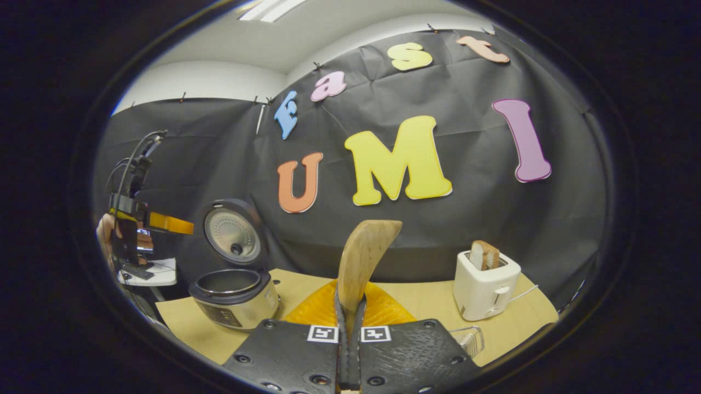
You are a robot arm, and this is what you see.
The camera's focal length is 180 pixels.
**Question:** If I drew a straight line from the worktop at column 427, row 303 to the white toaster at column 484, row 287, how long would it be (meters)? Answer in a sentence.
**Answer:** The direct distance between the worktop at column 427, row 303 and the white toaster at column 484, row 287 works out to 0.226 m.

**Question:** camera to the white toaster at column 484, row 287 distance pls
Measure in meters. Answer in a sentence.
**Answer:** The estimated depth of the white toaster at column 484, row 287 from the camera is 0.246 m.

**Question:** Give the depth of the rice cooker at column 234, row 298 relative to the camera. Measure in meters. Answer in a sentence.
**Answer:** The rice cooker at column 234, row 298 appears at a camera distance of 0.291 m.

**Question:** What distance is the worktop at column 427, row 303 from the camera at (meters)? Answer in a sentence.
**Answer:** The worktop at column 427, row 303 appears at a camera distance of 0.424 m.

